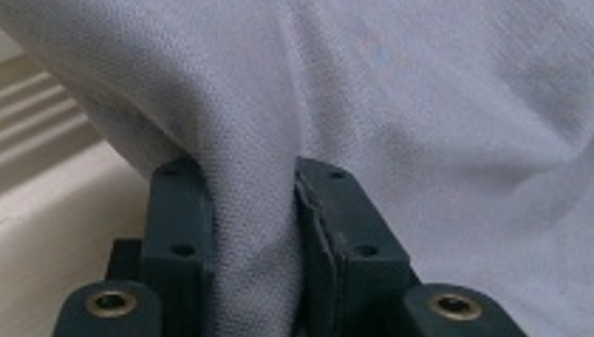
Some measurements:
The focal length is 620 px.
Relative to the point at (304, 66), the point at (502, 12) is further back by 5.1 cm.
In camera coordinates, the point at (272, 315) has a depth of 9.0 cm.
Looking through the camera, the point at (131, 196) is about 22.8 cm away.
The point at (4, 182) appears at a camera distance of 21.0 cm.
